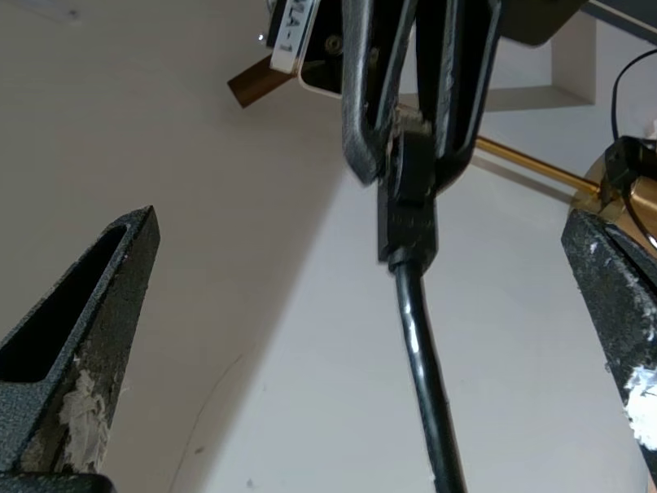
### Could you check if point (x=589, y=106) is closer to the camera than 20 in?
No

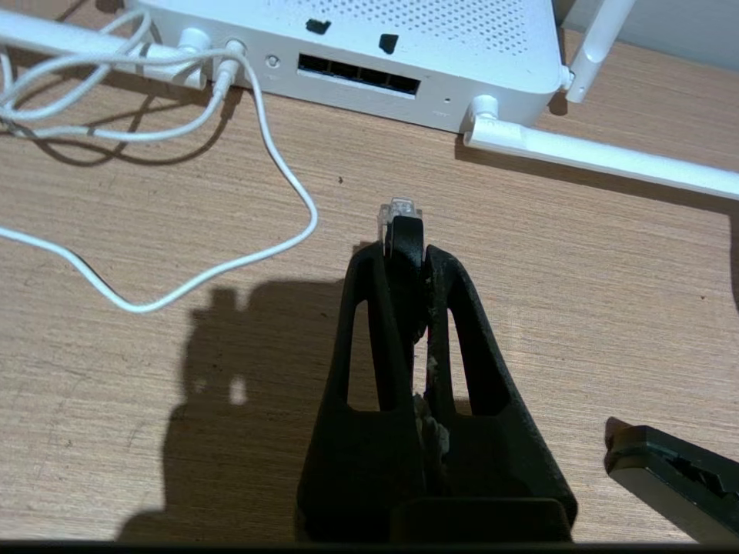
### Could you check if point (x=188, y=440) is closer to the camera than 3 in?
No

